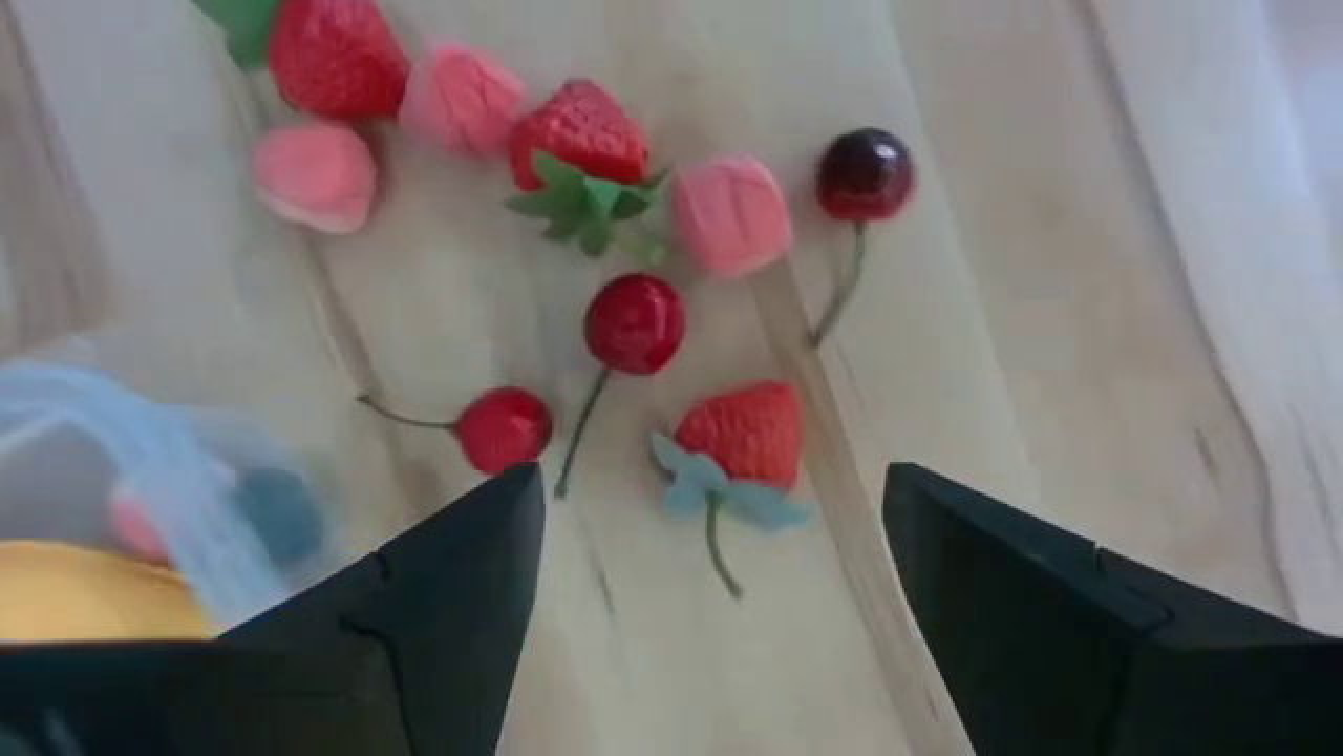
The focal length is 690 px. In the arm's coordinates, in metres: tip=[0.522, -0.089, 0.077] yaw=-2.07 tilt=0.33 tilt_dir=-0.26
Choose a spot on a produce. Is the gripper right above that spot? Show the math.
Produce: pixel (628, 322)
Where the gripper would land: (731, 447)
Offset right in the picture ≈ -0.025 m
Offset up in the picture ≈ 0.030 m
Picture right, in the arm's axes = (cos(yaw), sin(yaw)) = (cos(-2.07), sin(-2.07)) = (-0.479, -0.878)
Picture up, in the arm's axes = (-sin(yaw), cos(yaw)) = (0.878, -0.479)
Move = offset right * picture right + offset up * picture up = -0.025 * (-0.479, -0.878) + 0.030 * (0.878, -0.479) = (0.038, 0.008) m
New position = tip + move = (0.522, -0.089) + (0.038, 0.008) = (0.560, -0.081) m
Distance to move = sqrt(0.038^2 + 0.008^2) = 0.039 m
Lined up (within 0.02 m)? 0.039 >= 0.02, so no
